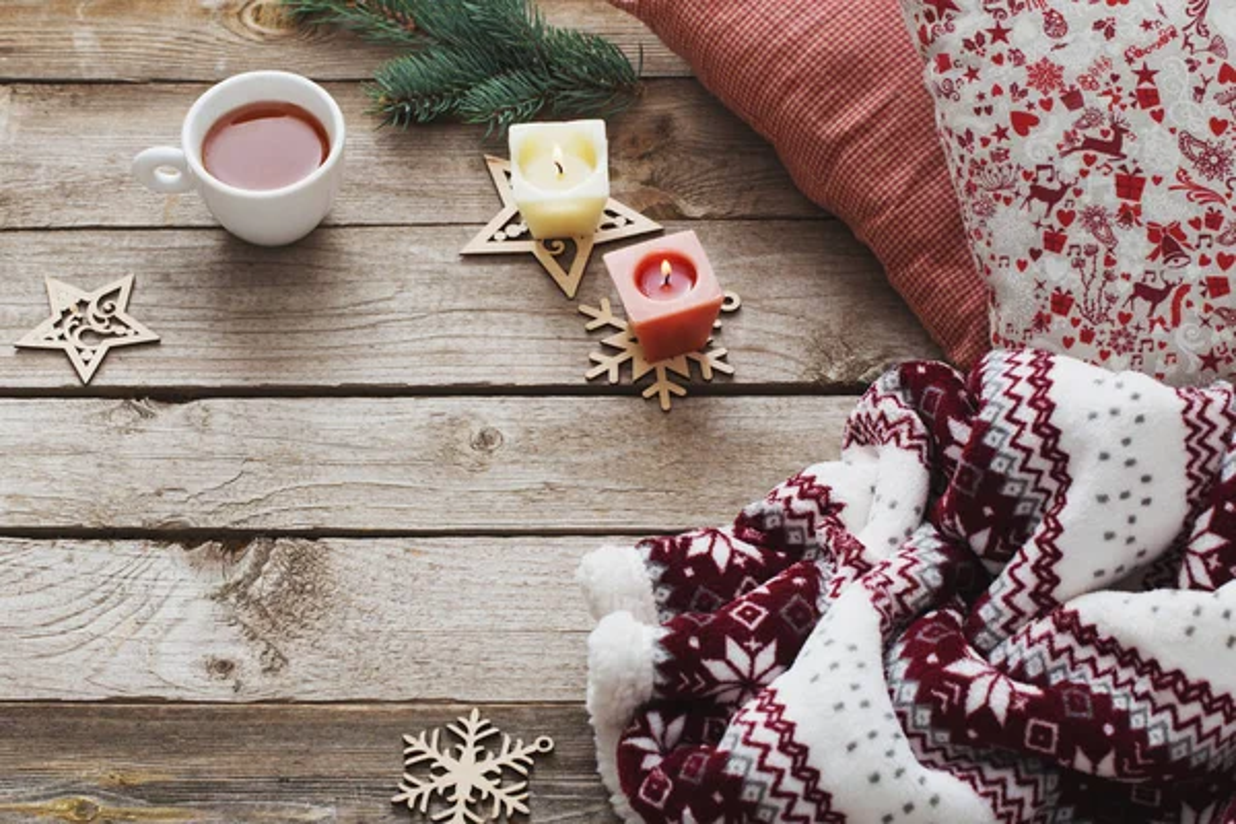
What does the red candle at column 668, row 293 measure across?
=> 4.8 centimeters
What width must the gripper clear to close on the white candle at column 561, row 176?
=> 5.1 centimeters
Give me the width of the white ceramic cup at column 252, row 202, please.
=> 8.8 centimeters
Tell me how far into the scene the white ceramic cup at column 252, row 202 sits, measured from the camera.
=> 114.4 centimeters
